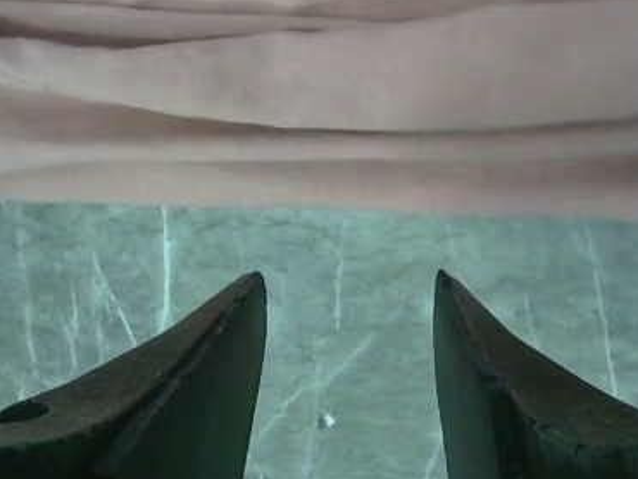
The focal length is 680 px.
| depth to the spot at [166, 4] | 9 in |
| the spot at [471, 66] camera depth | 7 in |
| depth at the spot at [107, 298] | 12 in |
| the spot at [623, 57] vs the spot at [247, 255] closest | The spot at [623, 57] |
